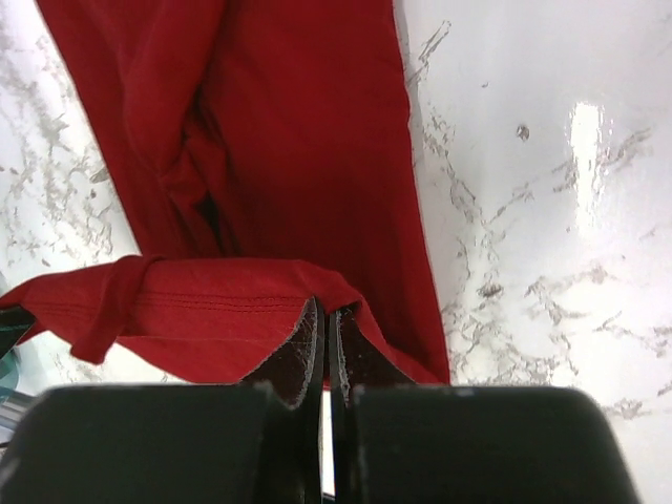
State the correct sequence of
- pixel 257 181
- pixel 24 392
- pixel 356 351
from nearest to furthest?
pixel 356 351 < pixel 257 181 < pixel 24 392

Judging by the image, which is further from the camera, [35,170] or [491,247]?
[35,170]

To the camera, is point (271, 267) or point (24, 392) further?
point (24, 392)

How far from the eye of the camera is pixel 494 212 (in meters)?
0.201

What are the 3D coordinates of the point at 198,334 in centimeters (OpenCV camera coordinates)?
(-6.2, 3.7, 18.7)

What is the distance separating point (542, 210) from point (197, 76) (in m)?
0.182

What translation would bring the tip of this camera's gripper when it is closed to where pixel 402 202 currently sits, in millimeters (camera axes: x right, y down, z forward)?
(37, -47, 59)

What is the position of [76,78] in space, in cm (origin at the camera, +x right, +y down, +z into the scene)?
(-16.5, -11.2, 25.9)

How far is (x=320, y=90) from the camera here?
0.198 metres

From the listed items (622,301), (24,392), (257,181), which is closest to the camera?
(622,301)

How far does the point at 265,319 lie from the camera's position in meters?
0.169

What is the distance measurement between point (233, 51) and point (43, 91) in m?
0.178

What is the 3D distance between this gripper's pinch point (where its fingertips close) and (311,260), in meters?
0.096

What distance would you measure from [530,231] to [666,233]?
0.053m

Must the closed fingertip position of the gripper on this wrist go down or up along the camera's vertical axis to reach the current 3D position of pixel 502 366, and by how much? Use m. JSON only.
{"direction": "down", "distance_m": 0.046}

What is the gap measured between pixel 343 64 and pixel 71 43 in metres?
0.180

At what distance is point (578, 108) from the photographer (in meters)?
0.169

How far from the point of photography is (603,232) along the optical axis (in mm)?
186

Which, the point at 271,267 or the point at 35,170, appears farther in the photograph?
the point at 35,170

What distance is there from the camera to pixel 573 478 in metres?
0.030

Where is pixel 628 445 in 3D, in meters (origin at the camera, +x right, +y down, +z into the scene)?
(0.165, 0.108, 0.228)

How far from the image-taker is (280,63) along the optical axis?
19.9 centimetres

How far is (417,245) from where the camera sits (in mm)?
217

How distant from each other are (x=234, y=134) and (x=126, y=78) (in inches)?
2.36

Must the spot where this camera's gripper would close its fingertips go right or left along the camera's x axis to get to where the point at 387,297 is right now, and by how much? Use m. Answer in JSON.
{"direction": "right", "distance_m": 0.033}

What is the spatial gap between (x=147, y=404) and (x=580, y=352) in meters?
0.236

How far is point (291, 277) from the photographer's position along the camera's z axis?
0.527ft
